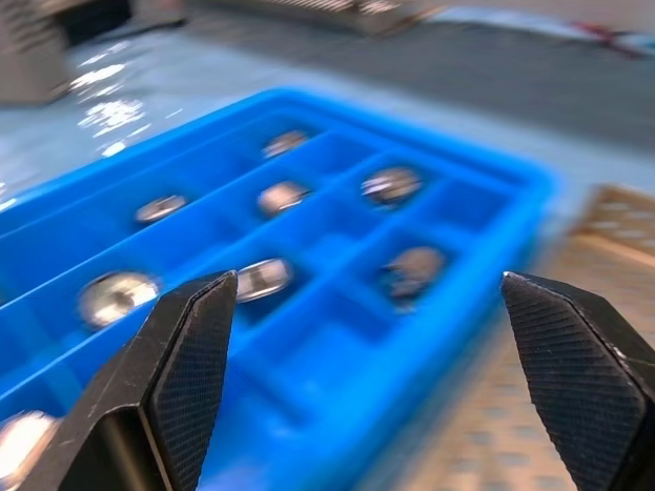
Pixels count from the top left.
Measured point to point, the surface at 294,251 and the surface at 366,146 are 108 mm apart.
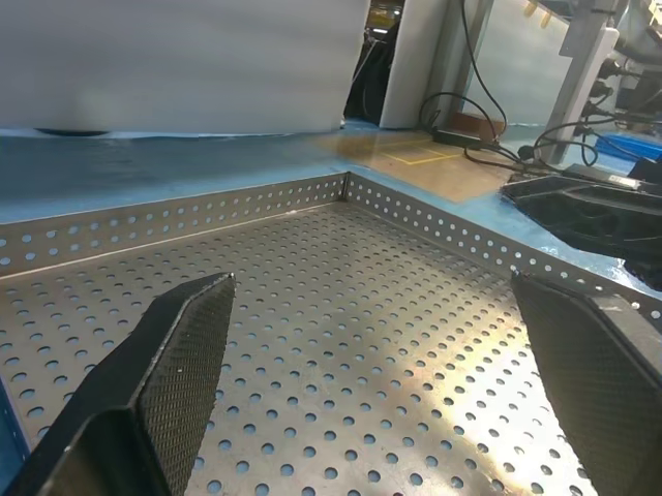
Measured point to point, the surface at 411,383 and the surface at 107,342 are 188 mm apart.
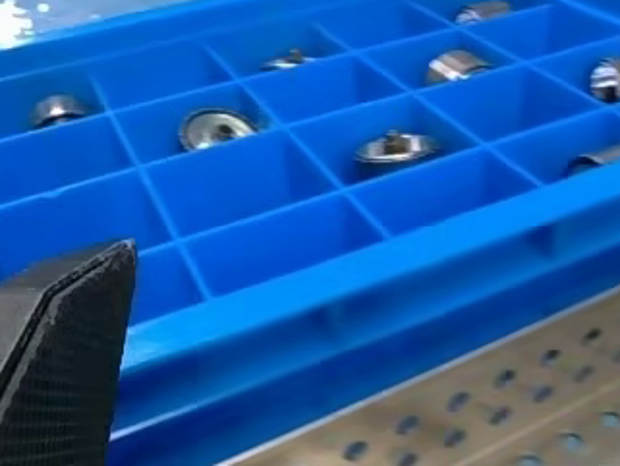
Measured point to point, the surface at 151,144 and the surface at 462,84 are 131 mm apart.
